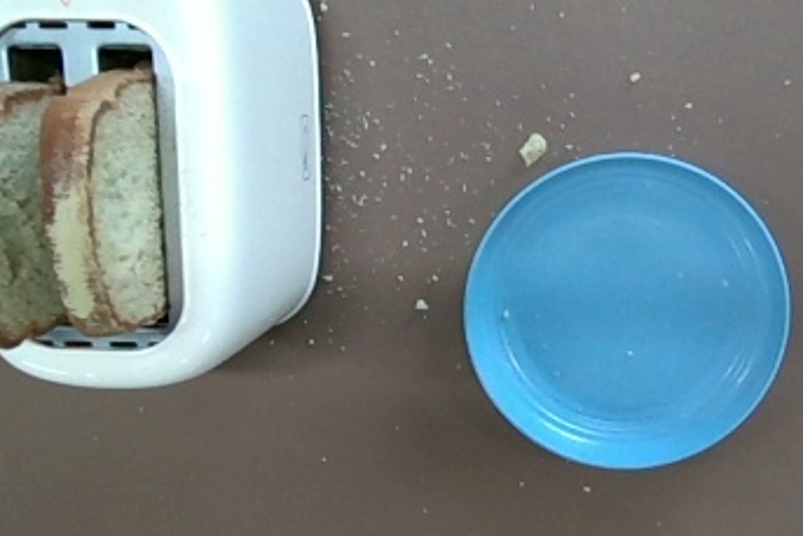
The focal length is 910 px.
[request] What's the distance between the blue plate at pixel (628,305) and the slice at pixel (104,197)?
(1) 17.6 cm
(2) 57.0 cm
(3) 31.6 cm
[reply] 3
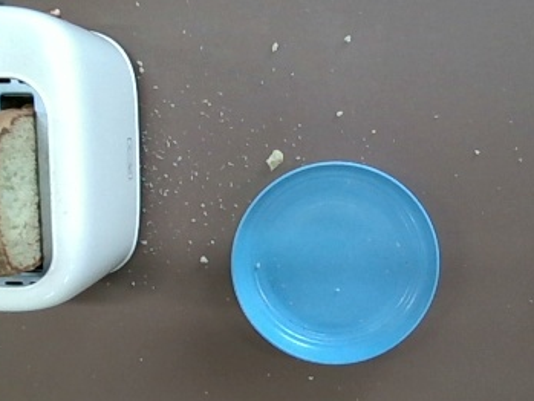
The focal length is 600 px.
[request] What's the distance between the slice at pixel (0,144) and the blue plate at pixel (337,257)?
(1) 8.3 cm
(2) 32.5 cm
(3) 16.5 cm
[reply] 2
